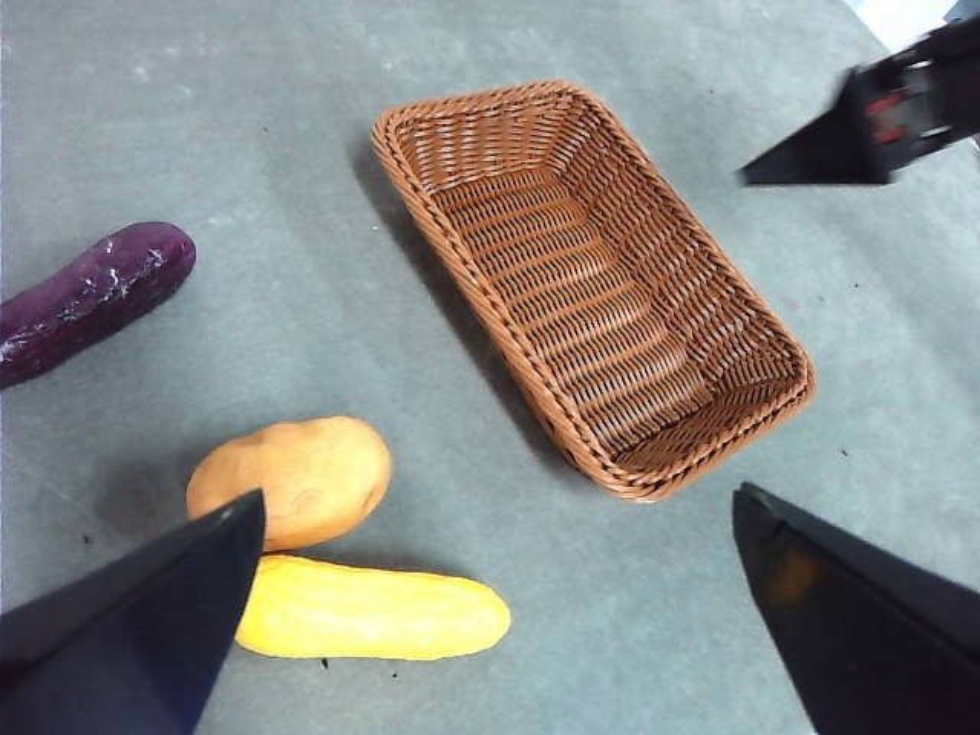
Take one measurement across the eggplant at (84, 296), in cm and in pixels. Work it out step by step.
Actual span ≈ 4.0 cm
Opposite edges: (66, 266), (109, 336)
Apparent span = √((109 − 66)² + (336 − 266)²) = 82 px
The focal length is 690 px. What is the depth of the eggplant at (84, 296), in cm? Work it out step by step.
Depth = focal length × actual span ÷ apparent span = 690 × 4.0 ÷ 82 = 33.7 cm
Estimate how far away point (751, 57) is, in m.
0.77
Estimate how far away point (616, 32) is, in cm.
70.2
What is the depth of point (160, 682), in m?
0.10
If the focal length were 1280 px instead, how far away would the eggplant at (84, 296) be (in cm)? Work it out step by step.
Depth = focal length × actual span ÷ apparent span = 1280 × 4.0 ÷ 82 = 62.4 cm
